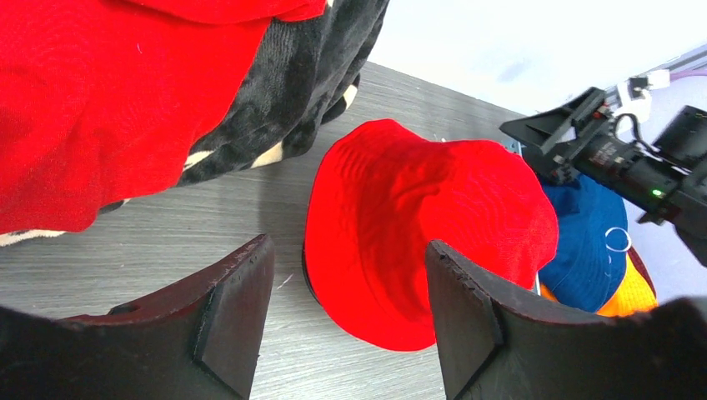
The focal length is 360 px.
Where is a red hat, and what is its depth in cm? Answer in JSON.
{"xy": [408, 191], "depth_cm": 26.6}
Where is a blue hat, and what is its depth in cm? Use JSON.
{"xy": [583, 275], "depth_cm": 54.9}
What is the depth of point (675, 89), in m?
0.673
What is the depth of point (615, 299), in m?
0.527
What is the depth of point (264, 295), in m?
0.133
